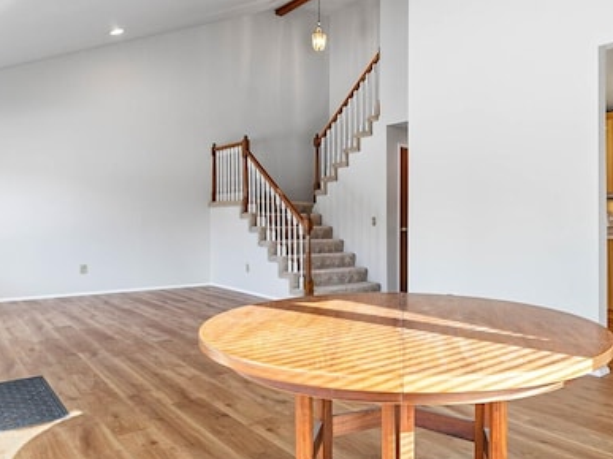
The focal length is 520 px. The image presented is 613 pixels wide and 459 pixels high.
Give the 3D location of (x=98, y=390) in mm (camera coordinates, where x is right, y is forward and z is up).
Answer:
(-1185, 3202, -933)

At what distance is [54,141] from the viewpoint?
6.94 metres

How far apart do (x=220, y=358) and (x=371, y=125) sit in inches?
213

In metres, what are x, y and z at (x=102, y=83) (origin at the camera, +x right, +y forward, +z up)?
(-2.61, 7.22, 1.90)

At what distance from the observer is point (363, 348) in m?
1.18

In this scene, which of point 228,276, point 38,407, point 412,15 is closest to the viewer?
point 38,407

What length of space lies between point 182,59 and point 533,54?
562 centimetres

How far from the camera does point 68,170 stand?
7033 mm

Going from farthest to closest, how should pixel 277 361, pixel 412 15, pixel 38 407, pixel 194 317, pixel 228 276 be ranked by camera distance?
pixel 228 276, pixel 194 317, pixel 412 15, pixel 38 407, pixel 277 361

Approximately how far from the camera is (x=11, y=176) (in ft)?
22.0

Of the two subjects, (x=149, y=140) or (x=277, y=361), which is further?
(x=149, y=140)

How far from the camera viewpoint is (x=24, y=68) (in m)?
6.73

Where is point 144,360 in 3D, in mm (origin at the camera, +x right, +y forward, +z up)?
(-1116, 3845, -920)

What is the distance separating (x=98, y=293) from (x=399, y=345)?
668 centimetres

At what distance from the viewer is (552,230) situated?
10.8ft

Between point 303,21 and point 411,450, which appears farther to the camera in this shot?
point 303,21

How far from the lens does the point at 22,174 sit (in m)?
6.76

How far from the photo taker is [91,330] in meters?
4.93

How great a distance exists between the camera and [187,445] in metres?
2.36

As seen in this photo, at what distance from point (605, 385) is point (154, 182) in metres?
6.29

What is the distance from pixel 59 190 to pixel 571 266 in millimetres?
6121

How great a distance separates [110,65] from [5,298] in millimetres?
3183

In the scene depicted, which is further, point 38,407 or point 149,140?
point 149,140
